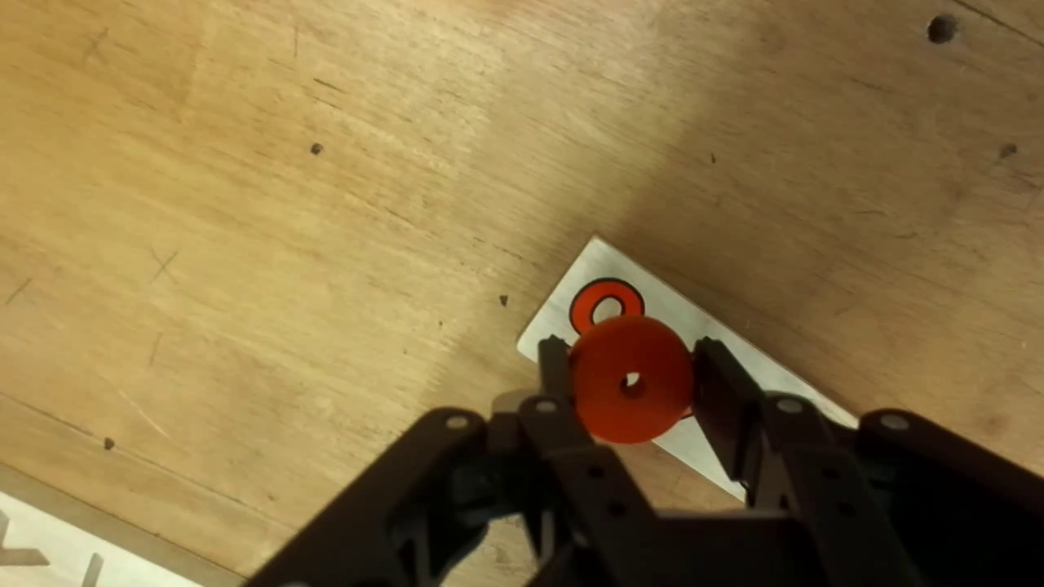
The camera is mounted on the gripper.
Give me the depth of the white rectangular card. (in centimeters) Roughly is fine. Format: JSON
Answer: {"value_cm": 23}
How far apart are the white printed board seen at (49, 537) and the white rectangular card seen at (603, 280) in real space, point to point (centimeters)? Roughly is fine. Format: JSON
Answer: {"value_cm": 27}
